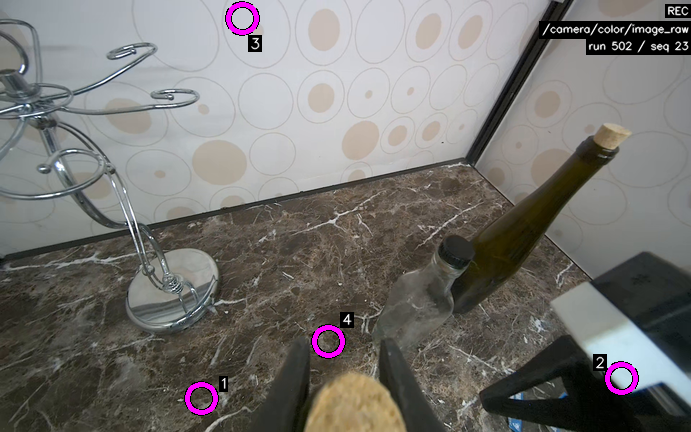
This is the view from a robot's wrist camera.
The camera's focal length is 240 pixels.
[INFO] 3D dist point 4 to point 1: 0.193 m
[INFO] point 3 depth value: 0.370 m
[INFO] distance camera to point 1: 0.344 m
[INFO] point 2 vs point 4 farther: point 4
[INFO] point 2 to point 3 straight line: 0.512 m
